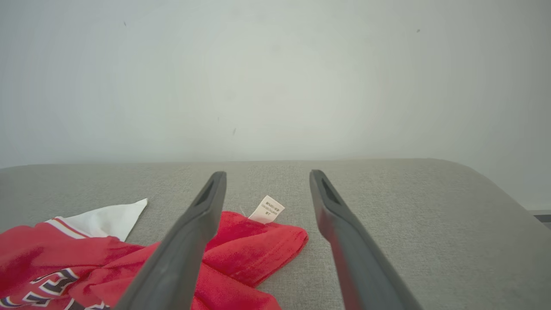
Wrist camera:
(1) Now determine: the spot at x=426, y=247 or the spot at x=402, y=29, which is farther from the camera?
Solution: the spot at x=402, y=29
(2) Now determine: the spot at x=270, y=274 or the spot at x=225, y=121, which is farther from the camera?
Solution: the spot at x=225, y=121
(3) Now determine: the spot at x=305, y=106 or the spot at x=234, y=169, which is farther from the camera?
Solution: the spot at x=305, y=106
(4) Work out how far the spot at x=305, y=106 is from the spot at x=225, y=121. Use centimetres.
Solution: 19 cm
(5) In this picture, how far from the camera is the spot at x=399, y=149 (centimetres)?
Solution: 51 cm
